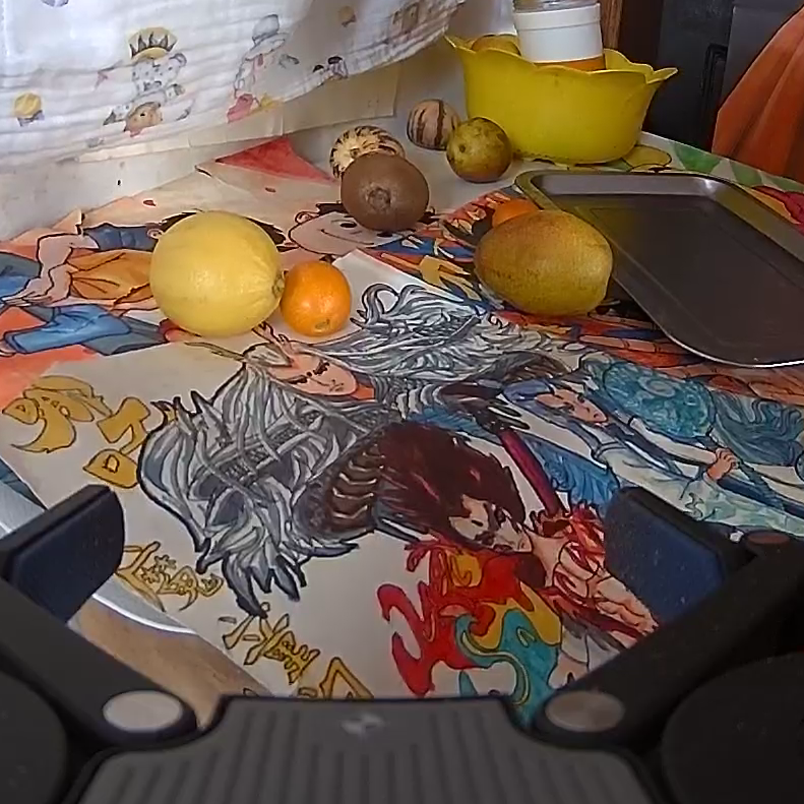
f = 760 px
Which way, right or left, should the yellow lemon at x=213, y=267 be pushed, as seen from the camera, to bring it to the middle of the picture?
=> right
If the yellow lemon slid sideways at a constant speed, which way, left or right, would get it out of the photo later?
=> right
